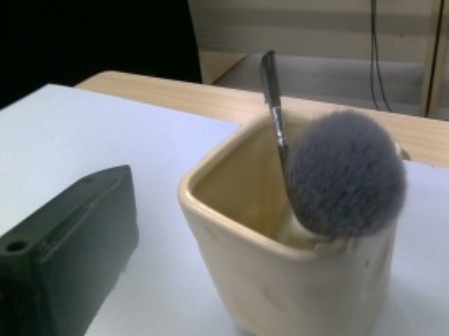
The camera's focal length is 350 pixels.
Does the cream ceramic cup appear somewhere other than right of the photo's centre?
no
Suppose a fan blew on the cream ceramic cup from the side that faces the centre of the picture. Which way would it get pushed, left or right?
right
